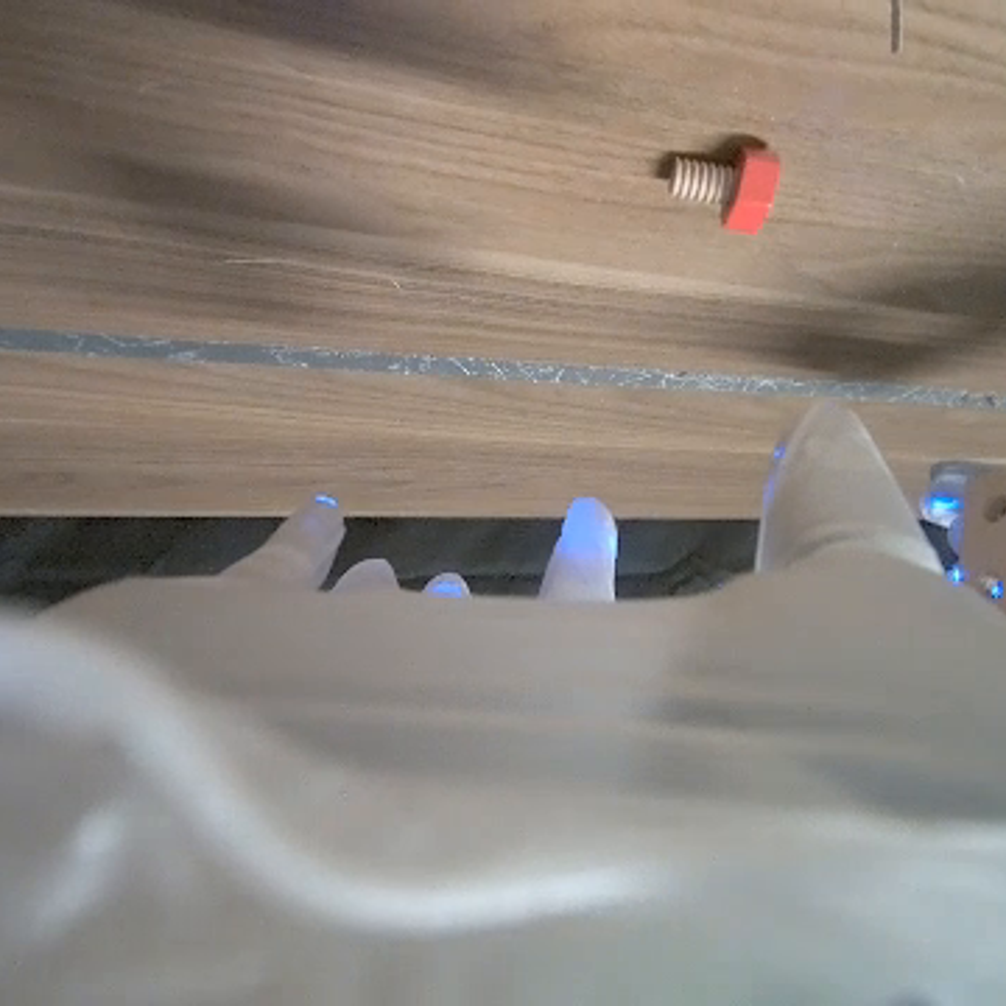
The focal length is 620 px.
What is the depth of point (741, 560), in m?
0.677
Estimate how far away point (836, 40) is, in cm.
18.0
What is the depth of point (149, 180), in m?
0.204
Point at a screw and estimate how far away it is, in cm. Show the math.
Location: (736, 185)
Edge pixels: (673, 164), (771, 197)
Apparent size = √((771 - 673)² + (197 - 164)²) = 103 px
Actual size ≈ 3.4 cm
Distance from the camera = focal length × actual size / apparent size = 620 × 3.4 / 103 = 20.5 cm
